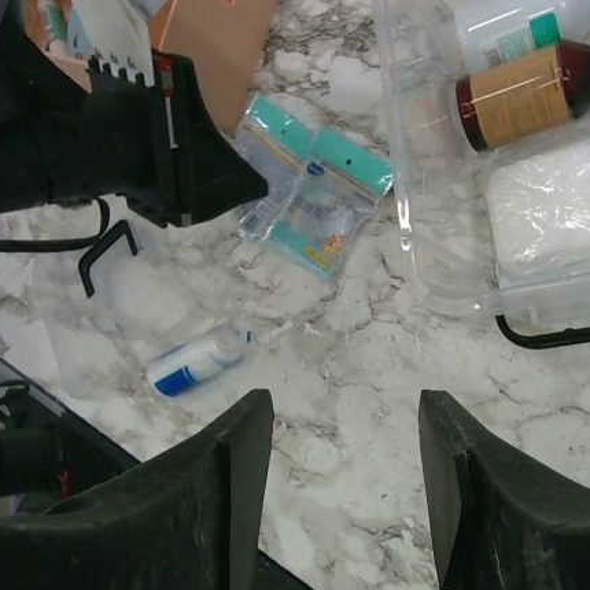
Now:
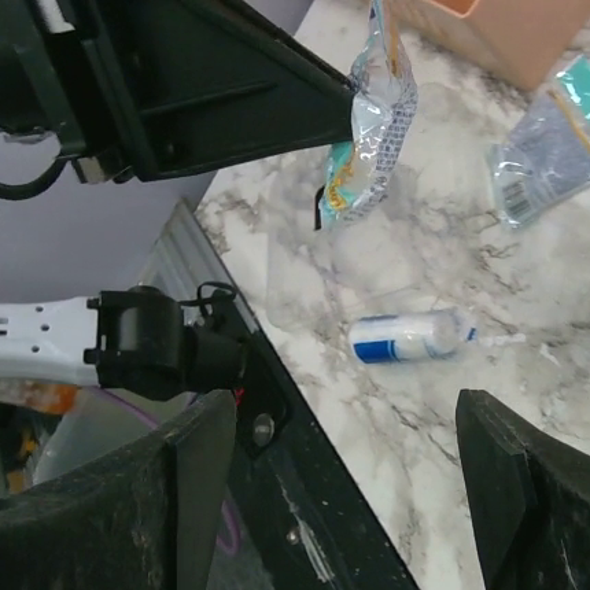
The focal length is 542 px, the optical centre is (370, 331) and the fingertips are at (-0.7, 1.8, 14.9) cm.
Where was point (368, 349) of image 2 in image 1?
[168, 383]
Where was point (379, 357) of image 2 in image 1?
[181, 386]
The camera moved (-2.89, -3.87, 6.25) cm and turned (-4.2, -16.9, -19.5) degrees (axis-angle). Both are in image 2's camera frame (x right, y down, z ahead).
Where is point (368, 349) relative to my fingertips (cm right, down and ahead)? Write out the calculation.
Match in image 1: (168, 383)
Lens distortion: small
Without the rotation = (168, 383) rotated by (4.2, 16.9, 19.5) degrees = (335, 302)
Disparity in y = 302 - 349 = -47 px
Pixels from centre = 302 - 331 = -29 px
Depth = (focal length * move down - pixels from centre * move ahead) / disparity = (542 * (-3.87) - (-29) * 6.25) / (-47) = (-2097.54 - (-181.25)) / (-47) = -1916.29 / (-47) = 40.8 cm
Right of the camera = (x - centre x) * depth / focal length = (368 - 370) * 40.8 / 542 = -0.2 cm
Down from the camera = (y - centre y) * depth / focal length = (349 - 331) * 40.8 / 542 = 1.4 cm
From the fingertips = (right, down, depth) - fingertips = (-0.2, 1.4, 40.8) - (-0.7, 1.8, 14.9) = (0.5, -0.4, 25.9) cm
Between the fingers? no
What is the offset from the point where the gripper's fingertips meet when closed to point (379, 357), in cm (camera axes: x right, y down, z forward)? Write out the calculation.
Match in image 1: (181, 386)
Lens distortion: small
Without the rotation = (181, 386) rotated by (4.2, 16.9, 19.5) degrees = (345, 308)
Disparity in y = 308 - 357 = -49 px
Pixels from centre = 308 - 331 = -23 px
Depth = (focal length * move down - pixels from centre * move ahead) / disparity = (542 * (-3.87) - (-23) * 6.25) / (-49) = (-2097.54 - (-143.75)) / (-49) = -1953.79 / (-49) = 39.9 cm
Right of the camera = (x - centre x) * depth / focal length = (379 - 370) * 39.9 / 542 = 0.7 cm
Down from the camera = (y - centre y) * depth / focal length = (357 - 331) * 39.9 / 542 = 1.9 cm
From the fingertips = (right, down, depth) - fingertips = (0.7, 1.9, 39.9) - (-0.7, 1.8, 14.9) = (1.4, 0.1, 25.0) cm
Between the fingers? no
